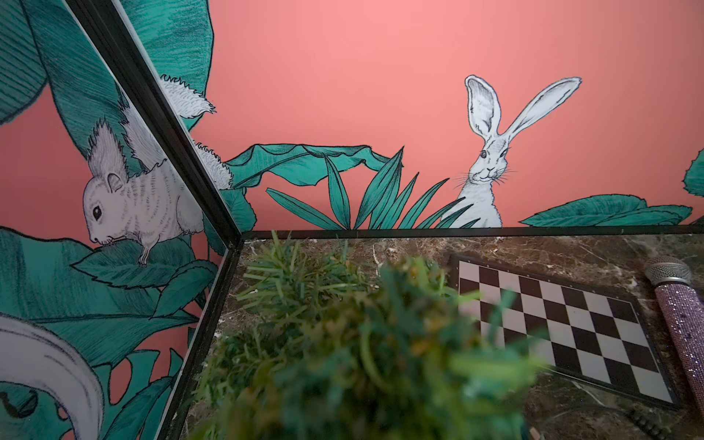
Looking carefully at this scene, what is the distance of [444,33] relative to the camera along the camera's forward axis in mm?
316

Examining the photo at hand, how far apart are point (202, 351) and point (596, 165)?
759 mm

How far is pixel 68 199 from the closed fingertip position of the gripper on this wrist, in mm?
347

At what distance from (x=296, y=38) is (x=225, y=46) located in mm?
95

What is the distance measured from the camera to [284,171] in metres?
0.463

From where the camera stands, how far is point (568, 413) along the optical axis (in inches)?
12.85

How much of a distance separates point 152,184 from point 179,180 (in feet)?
0.206

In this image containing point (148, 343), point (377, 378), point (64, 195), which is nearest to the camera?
point (377, 378)

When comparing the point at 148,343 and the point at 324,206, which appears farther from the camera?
the point at 324,206

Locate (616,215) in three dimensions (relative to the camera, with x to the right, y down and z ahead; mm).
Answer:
(581, 4, 528)

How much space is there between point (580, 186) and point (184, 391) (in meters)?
0.793

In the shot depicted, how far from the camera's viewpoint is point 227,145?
42.7cm

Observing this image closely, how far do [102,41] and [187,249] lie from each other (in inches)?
11.78

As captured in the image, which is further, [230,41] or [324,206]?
[324,206]

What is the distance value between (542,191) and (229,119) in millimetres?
595

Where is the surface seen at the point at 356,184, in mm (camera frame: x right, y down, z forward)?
(22, -53, 482)

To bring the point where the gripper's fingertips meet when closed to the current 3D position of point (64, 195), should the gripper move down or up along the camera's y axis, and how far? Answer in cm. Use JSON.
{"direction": "up", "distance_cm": 6.8}

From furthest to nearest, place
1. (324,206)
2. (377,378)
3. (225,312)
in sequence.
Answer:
1. (324,206)
2. (225,312)
3. (377,378)

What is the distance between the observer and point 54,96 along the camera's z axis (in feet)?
0.833

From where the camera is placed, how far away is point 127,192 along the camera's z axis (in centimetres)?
33.3

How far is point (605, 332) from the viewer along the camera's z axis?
14.37 inches

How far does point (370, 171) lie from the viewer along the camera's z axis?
1.514ft

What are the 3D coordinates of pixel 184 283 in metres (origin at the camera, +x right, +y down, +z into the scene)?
(-0.289, 0.118, 0.444)

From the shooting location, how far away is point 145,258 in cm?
36.1

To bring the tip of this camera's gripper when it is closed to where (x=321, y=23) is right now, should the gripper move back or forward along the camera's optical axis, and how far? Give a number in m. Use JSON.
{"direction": "forward", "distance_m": 0.214}

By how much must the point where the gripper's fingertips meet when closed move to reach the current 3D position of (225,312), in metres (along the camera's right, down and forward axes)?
(-0.212, 0.113, 0.342)

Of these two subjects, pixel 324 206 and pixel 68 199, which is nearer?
pixel 68 199
